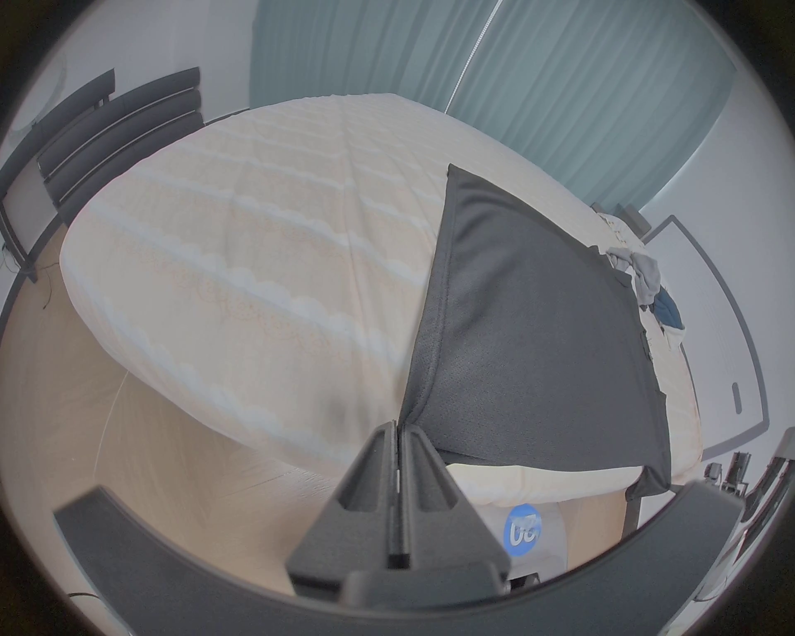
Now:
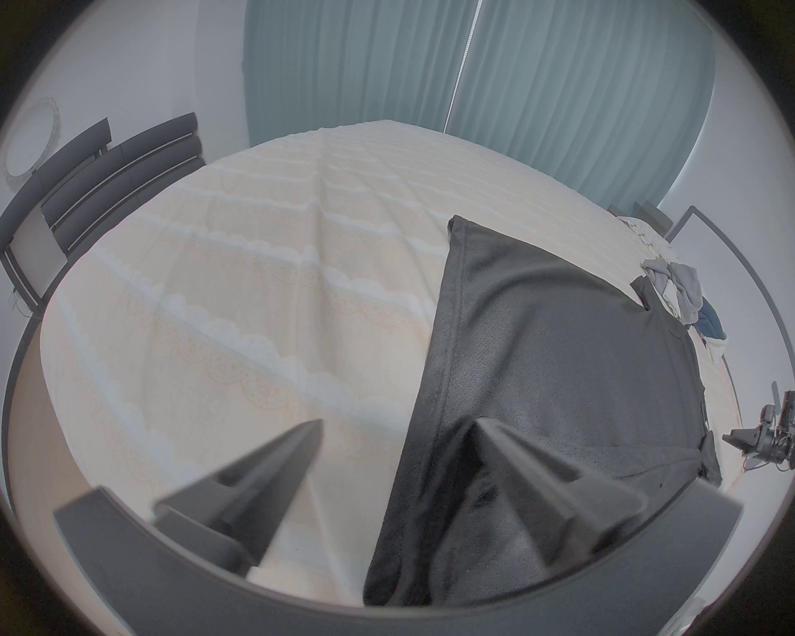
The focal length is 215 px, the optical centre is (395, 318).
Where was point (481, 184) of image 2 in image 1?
[470, 162]
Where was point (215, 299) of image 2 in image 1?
[282, 200]
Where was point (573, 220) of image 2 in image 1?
[546, 202]
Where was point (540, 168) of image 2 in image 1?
[531, 159]
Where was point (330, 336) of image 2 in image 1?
[366, 227]
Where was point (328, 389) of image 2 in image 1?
[366, 250]
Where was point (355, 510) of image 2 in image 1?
[383, 312]
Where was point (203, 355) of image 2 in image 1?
[278, 227]
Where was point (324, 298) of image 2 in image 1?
[361, 208]
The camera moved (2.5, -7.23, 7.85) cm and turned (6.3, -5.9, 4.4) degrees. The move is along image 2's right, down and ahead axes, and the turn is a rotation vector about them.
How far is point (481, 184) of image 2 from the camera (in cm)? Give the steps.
Same point in image 1: (470, 162)
Lens distortion: too large to triangulate
Estimated depth: about 36.5 cm
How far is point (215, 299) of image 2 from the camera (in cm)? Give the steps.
Same point in image 1: (282, 200)
Lens distortion: too large to triangulate
Estimated depth: about 12.0 cm
